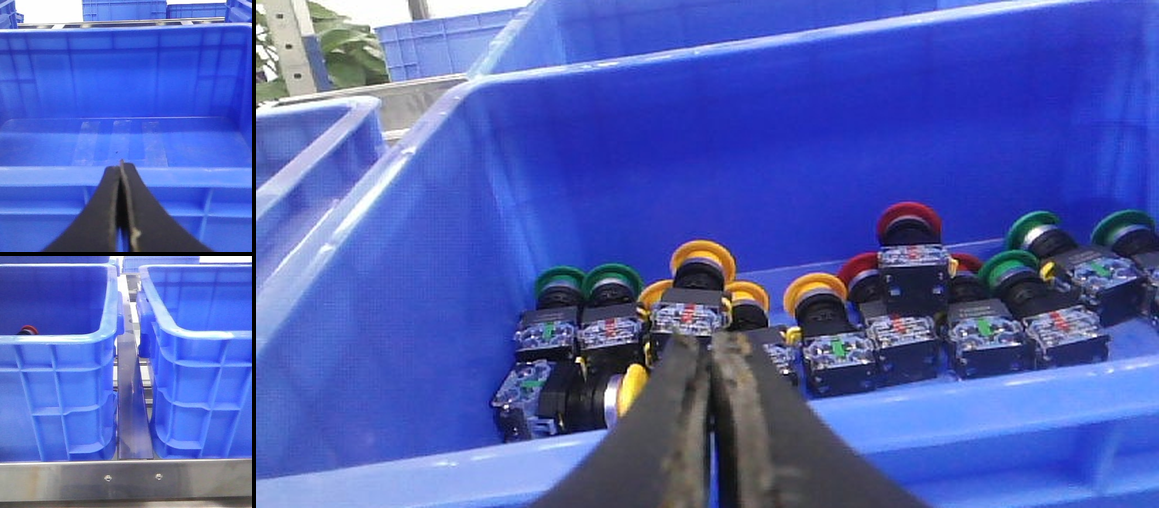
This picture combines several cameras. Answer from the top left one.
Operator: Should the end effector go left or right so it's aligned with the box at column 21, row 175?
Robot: left
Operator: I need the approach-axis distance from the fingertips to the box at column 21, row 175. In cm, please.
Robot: 3.1 centimeters
